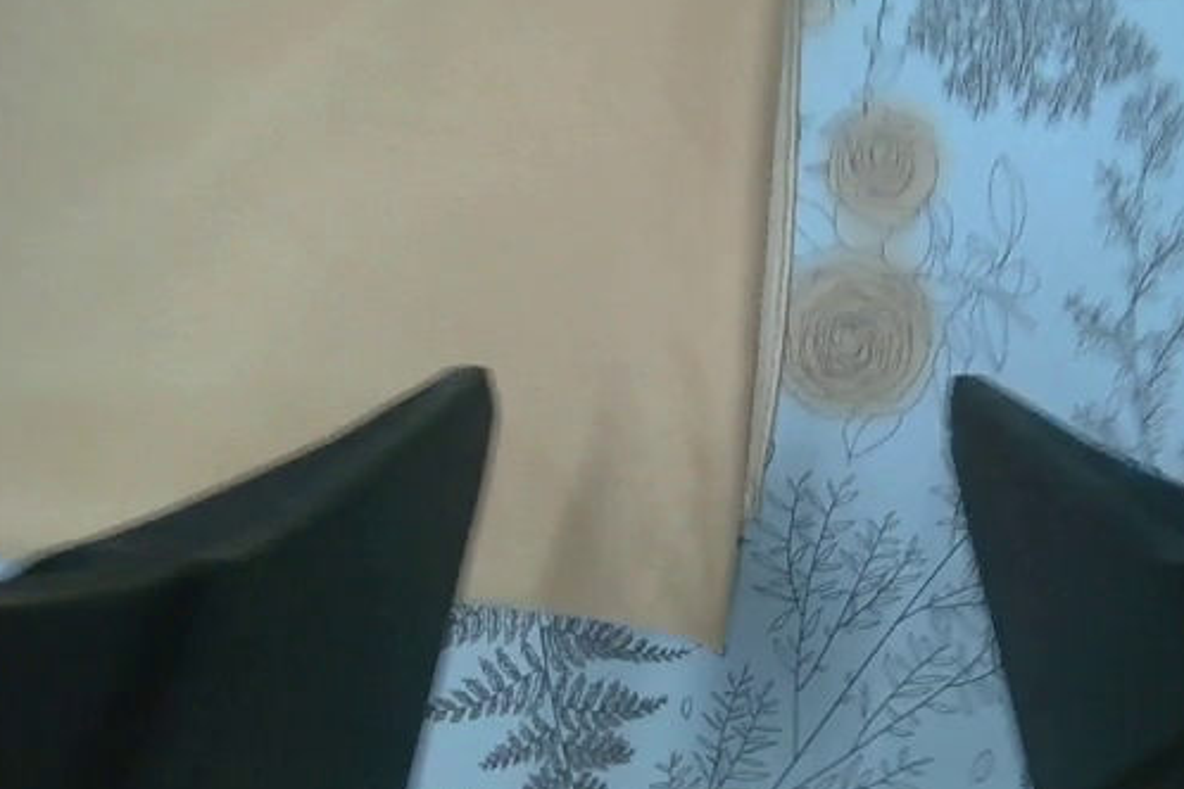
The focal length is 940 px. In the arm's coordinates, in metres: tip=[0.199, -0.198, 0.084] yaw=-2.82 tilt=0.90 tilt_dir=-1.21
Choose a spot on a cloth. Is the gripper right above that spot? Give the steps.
Cloth: pixel (381, 24)
Going straight down, the gripper lands at: (733, 365)
Offset right in the picture ~ -0.086 m
Offset up in the picture ~ 0.081 m
Picture right, in the arm's axes = (cos(yaw), sin(yaw)) = (cos(-2.82), sin(-2.82)) = (-0.949, -0.316)
Picture up, in the arm's axes = (-sin(yaw), cos(yaw)) = (0.316, -0.949)
Move = offset right * picture right + offset up * picture up = -0.086 * (-0.949, -0.316) + 0.081 * (0.316, -0.949) = (0.107, -0.050) m
New position = tip + move = (0.199, -0.198) + (0.107, -0.050) = (0.306, -0.248) m
Length of the move = sqrt(0.107**2 + (-0.050)**2) = 0.118 m
Lined up (within 0.02 m)? 0.118 >= 0.02, so no
